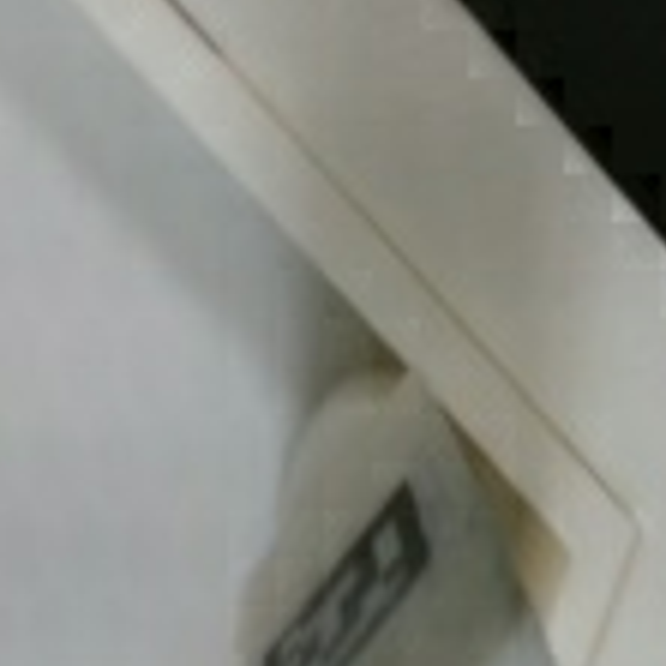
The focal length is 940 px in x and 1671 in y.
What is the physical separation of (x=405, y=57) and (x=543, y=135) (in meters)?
0.020

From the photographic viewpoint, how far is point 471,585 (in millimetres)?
80

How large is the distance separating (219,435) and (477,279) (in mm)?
48

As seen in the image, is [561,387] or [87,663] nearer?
[561,387]

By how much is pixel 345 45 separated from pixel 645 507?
2.22 inches

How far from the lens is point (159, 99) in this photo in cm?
15.2

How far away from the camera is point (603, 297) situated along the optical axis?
13.1 cm

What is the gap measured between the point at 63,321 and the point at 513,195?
2.86 inches

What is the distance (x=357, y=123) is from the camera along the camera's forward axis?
12.8 cm

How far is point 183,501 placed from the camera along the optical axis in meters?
0.156

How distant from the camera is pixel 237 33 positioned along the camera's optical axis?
0.127m

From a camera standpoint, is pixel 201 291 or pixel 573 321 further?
pixel 201 291

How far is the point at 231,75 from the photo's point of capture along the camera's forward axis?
12.7 centimetres

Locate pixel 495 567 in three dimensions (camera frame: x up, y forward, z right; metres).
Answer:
(-0.011, 0.079, 0.014)

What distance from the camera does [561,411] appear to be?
0.132 metres

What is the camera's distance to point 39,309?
6.04 inches

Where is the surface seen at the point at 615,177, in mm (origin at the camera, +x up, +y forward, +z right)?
(15, 156, 47)

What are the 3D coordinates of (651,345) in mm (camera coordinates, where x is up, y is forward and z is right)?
(-1, 132, 45)

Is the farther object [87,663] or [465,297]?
[87,663]

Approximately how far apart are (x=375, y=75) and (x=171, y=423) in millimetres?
51
